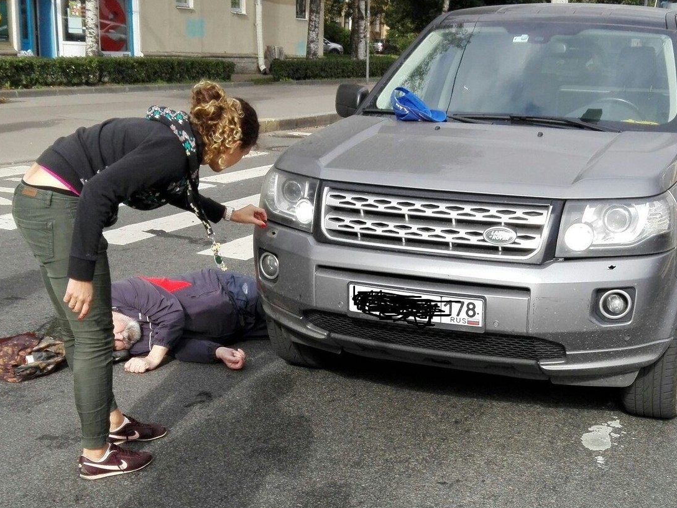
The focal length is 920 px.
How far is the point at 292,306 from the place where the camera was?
400 cm

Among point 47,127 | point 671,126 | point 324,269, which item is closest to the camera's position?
point 324,269

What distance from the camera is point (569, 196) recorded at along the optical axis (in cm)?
360

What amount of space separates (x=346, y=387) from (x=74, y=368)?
1.53 metres

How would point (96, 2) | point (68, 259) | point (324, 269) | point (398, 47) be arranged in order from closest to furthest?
1. point (68, 259)
2. point (324, 269)
3. point (96, 2)
4. point (398, 47)

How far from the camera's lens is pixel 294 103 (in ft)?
69.6

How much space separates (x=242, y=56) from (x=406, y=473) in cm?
3061

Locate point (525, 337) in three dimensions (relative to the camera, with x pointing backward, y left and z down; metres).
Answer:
(-3.61, -0.73, 0.33)

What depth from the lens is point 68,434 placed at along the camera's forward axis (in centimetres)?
382

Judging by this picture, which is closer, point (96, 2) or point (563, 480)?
point (563, 480)

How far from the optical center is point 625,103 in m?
4.72

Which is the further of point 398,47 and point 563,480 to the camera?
point 398,47

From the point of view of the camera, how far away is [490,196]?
3.64 m

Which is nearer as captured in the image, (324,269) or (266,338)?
(324,269)

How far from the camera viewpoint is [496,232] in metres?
3.61

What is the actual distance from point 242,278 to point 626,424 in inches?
87.9

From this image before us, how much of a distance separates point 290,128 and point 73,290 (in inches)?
577

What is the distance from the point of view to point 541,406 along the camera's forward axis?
4.24 m

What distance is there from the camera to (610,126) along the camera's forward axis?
14.9ft

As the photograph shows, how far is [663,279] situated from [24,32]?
919 inches

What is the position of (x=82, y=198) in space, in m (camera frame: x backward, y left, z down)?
(-3.00, 0.84, -0.18)

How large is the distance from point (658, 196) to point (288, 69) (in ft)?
85.7

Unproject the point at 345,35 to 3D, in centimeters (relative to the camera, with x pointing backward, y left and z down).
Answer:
(-5603, -45, -1334)
